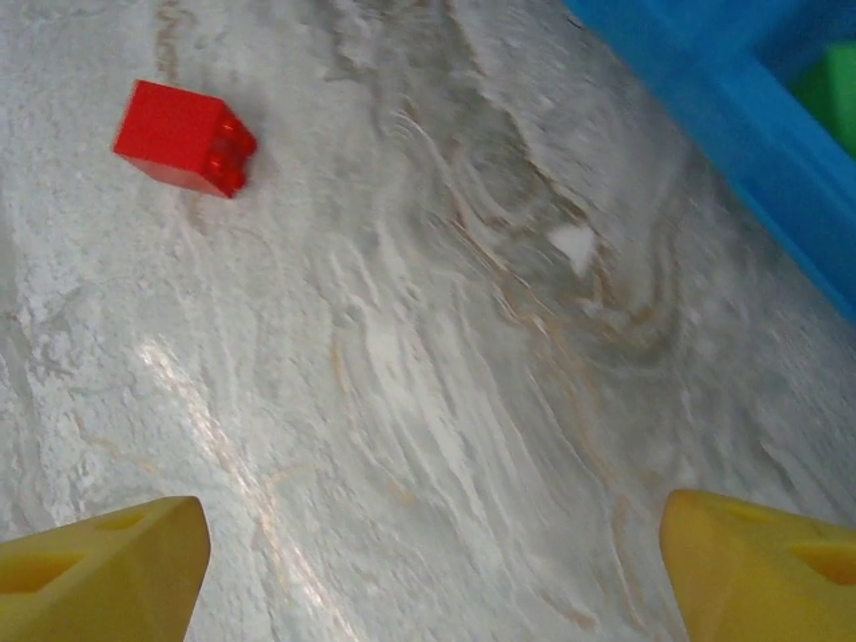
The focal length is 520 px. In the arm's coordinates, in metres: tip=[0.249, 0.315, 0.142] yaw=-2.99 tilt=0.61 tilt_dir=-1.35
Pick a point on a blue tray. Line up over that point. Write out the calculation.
Blue tray: at (720, 60)
Going straight down, the gripper lands at: (449, 457)
Error right in the image ≈ 0.093 m
Error up in the image ≈ 0.129 m
Image right, in the arm's axes = (cos(yaw), sin(yaw)) = (cos(-2.99), sin(-2.99)) = (-0.989, -0.151)
Image up, in the arm's axes = (-sin(yaw), cos(yaw)) = (0.151, -0.989)
Move = error right · image right + error up · image up = 0.093 · (-0.989, -0.151) + 0.129 · (0.151, -0.989) = (-0.072, -0.142) m
Goal = tip + move = (0.249, 0.315) + (-0.072, -0.142) = (0.177, 0.173) m
Distance to move = √((-0.072)² + (-0.142)²) = 0.159 m
Already lined up (within 0.02 m)? 0.159 ≥ 0.02, so no
